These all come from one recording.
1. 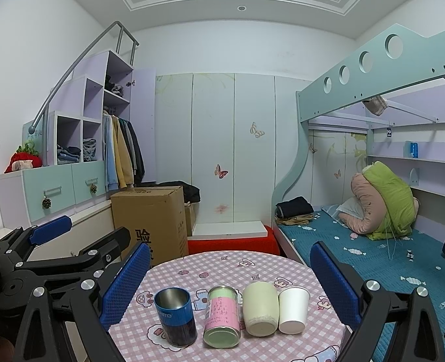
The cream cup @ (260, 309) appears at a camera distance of 32 centimetres.
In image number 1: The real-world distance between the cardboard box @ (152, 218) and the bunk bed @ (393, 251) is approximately 159 centimetres.
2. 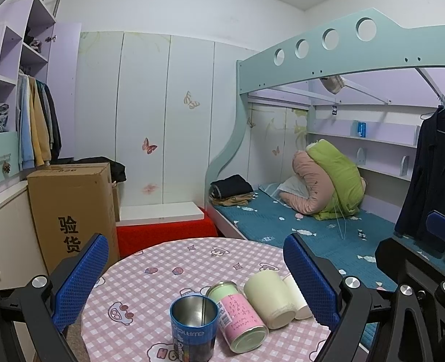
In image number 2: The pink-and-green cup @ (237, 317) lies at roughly 30 centimetres from the camera.
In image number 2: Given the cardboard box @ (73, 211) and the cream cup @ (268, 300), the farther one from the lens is the cardboard box.
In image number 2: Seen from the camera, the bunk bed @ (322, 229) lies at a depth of 138 centimetres.
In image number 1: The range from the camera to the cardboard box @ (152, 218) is 117 centimetres.
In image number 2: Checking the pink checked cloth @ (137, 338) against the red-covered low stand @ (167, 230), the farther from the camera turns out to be the red-covered low stand.
